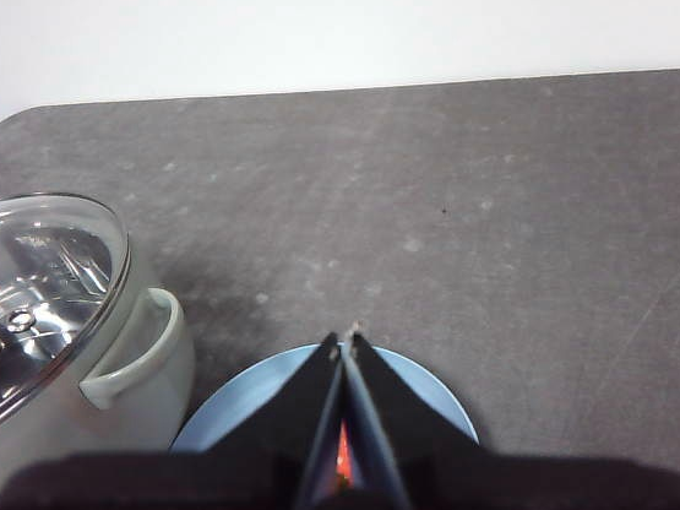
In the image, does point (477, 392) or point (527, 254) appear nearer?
point (477, 392)

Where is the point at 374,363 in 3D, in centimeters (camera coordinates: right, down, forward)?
(0.7, 2.2, 11.0)

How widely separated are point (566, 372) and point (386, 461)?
0.337 m

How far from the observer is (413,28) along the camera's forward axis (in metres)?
0.719

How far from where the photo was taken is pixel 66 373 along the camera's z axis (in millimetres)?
286

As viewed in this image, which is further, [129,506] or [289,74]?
[289,74]

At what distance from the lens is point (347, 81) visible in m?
0.795

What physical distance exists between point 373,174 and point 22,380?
380 millimetres

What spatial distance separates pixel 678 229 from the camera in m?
0.459

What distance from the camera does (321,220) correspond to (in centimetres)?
56.5

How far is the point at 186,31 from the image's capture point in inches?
31.89

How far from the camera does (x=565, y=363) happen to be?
385 millimetres

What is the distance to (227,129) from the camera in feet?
2.511

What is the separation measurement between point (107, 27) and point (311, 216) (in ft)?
1.715

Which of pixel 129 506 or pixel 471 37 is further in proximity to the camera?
pixel 471 37

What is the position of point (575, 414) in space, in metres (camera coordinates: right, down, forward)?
(0.150, 0.102, 0.357)

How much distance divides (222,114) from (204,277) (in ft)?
1.180

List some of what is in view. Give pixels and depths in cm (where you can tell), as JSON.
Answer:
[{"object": "steamer", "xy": [140, 353], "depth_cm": 32.5}, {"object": "pumpkin", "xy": [343, 449]}, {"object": "blue plate", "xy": [434, 396]}]
